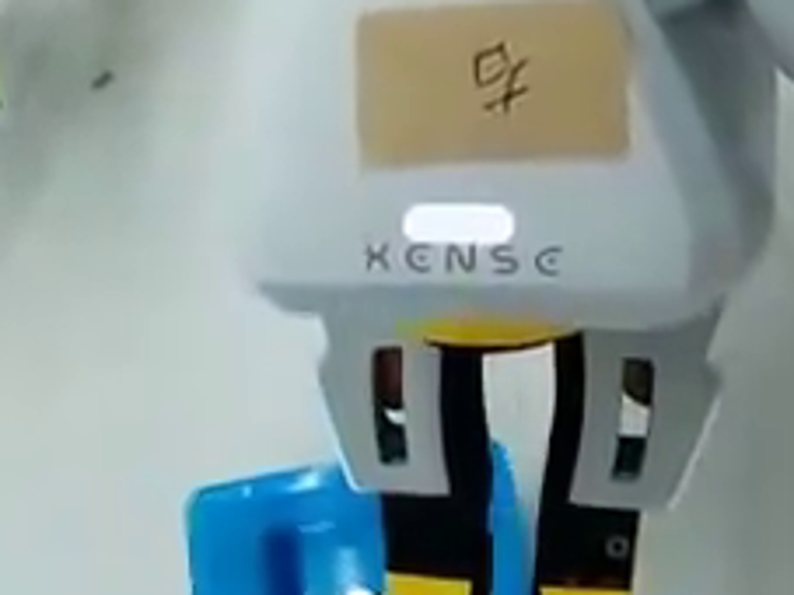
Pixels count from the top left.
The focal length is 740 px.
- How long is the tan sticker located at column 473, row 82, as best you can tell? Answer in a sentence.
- Tip to tip, the tan sticker located at column 473, row 82 measures about 1.0 inches.
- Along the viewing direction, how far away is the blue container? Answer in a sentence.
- Looking through the camera, the blue container is about 11.4 inches away.
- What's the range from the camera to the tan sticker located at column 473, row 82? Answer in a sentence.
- The camera's distance to the tan sticker located at column 473, row 82 comes out to 2.6 inches.
